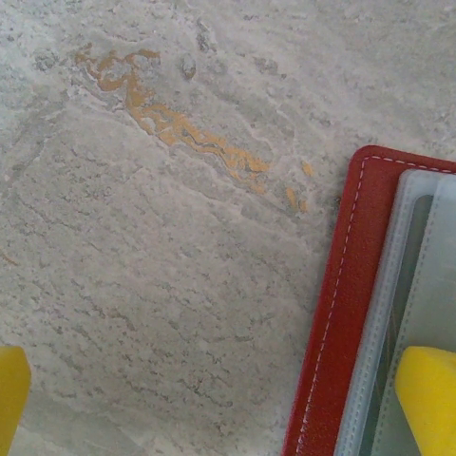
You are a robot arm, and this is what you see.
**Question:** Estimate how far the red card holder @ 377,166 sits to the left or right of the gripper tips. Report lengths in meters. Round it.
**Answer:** 0.04 meters to the right

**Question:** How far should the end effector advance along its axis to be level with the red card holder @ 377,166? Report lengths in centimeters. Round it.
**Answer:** Roughly 3 centimeters

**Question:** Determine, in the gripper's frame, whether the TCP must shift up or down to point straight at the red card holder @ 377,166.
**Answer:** Up

